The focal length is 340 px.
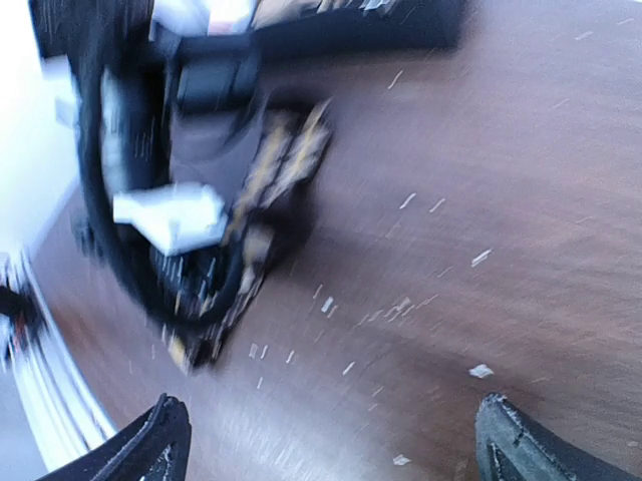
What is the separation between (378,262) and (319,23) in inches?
10.98

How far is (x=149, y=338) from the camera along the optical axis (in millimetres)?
263

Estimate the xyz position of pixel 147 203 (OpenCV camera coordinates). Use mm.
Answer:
(-105, -20, 182)

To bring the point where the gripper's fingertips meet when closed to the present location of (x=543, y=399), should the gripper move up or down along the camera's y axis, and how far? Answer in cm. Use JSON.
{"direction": "down", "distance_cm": 2.9}

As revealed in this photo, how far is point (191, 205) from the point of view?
18.3 cm

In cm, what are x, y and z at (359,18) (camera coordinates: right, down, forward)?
(3.5, -22.9, 30.3)

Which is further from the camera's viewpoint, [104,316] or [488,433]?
[104,316]

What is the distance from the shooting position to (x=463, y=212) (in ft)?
0.686

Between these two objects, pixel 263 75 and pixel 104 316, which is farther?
pixel 263 75

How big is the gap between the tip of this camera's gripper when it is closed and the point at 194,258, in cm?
10.0

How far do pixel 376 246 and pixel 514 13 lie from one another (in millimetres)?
341

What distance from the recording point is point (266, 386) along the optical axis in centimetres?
20.2

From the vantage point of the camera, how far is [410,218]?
223 millimetres

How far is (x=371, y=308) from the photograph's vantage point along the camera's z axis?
0.664 feet

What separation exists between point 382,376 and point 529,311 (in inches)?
3.56

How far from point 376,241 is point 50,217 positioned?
0.710m

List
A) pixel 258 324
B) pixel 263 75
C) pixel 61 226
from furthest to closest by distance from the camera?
1. pixel 61 226
2. pixel 263 75
3. pixel 258 324

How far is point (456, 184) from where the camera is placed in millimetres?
222

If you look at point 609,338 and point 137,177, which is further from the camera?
point 137,177

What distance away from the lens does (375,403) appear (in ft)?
0.567

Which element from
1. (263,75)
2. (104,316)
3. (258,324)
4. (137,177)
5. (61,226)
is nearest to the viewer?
(137,177)

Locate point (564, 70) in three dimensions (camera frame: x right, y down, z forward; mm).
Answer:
(218, -154, 232)

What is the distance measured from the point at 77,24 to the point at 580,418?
32.6 cm

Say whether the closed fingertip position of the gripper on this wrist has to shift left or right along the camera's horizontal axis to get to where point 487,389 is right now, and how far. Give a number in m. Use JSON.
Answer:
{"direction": "right", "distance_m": 0.083}

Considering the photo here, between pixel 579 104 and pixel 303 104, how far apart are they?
0.871ft

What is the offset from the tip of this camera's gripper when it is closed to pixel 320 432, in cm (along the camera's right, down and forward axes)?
(-0.5, 5.8, 8.3)

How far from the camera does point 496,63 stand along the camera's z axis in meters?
0.267
